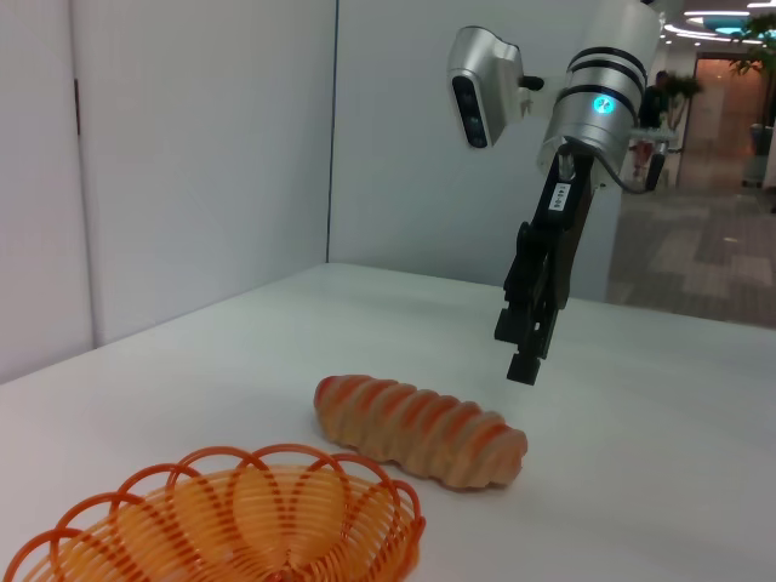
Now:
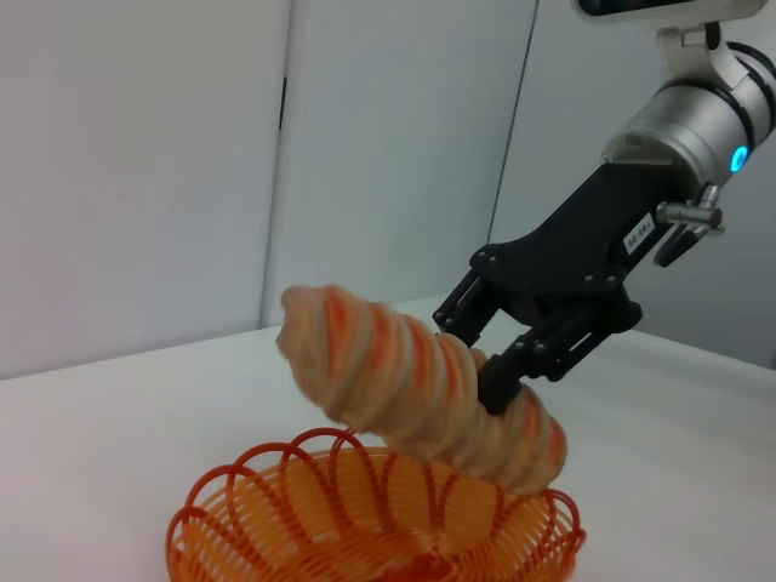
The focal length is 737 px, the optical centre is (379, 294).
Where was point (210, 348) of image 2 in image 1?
[39, 380]
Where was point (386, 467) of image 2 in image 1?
[228, 490]
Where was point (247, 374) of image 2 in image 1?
[83, 403]
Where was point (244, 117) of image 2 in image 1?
[34, 128]
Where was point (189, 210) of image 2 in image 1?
out of view
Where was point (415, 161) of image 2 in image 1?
[238, 147]
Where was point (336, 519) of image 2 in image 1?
[181, 556]
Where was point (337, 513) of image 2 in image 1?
[182, 549]
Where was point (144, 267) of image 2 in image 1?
out of view
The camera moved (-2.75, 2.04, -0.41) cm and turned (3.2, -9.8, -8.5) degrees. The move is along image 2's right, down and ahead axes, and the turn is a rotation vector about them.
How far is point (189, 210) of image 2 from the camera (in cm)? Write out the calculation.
Match in image 1: out of view, so can't triangulate
Depth ≈ 53.3 cm
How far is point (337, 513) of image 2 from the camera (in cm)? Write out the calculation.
Match in image 1: (182, 549)
Lens distortion: small
Corrected for the turn = (182, 549) rotated by (-3.2, 9.8, 8.5) degrees = (272, 564)
Disparity in x = 272 − 337 = -65 px
Pixels from centre = 272 − 379 = -107 px
Depth = (focal length × move right − pixels from centre × move ahead) ÷ disparity = (737 × (-2.75) − (-107) × (-0.41)) ÷ (-65) = (-2026.75 − 43.87) ÷ (-65) = -2070.62 ÷ (-65) = 31.9 cm
